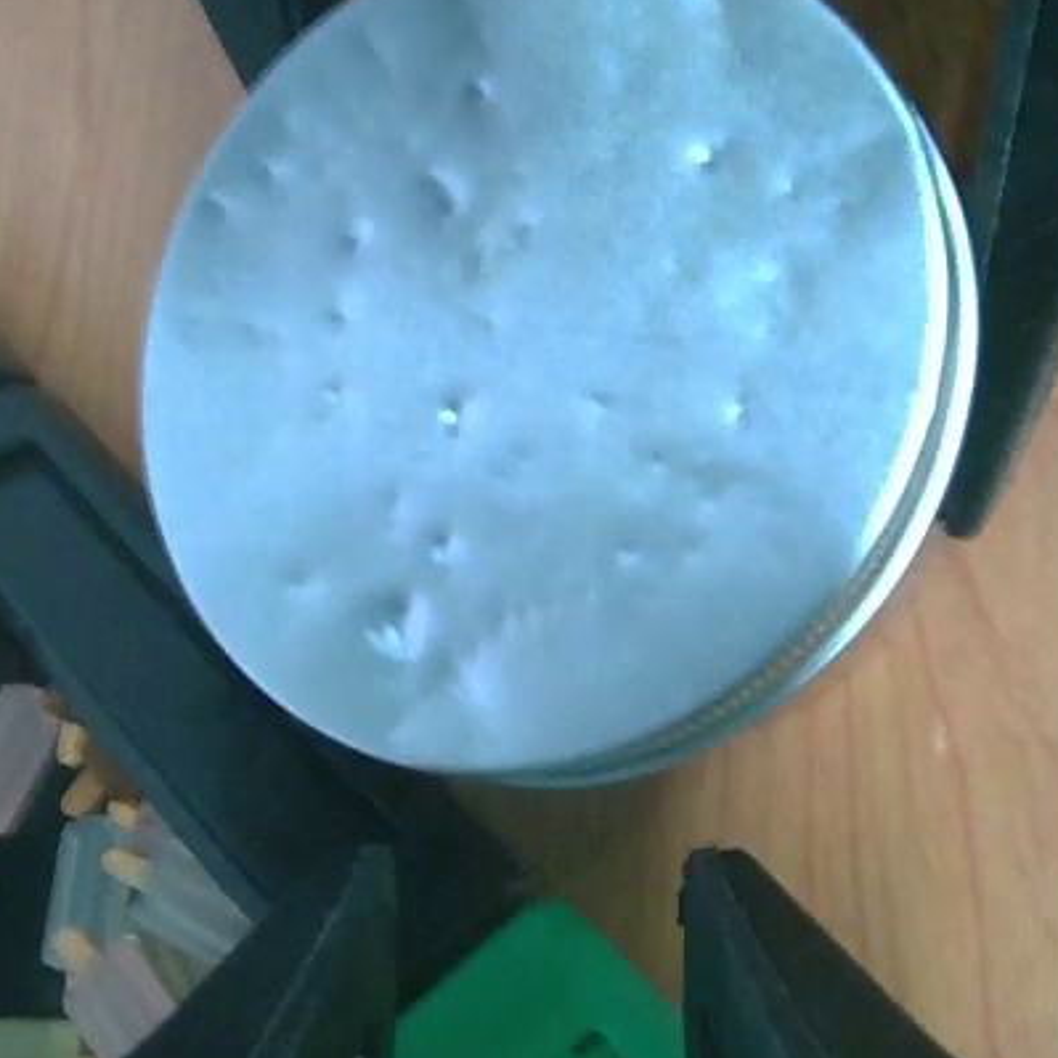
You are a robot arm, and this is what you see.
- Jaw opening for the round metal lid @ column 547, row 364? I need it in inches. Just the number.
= 3
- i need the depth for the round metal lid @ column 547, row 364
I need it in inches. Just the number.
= 4
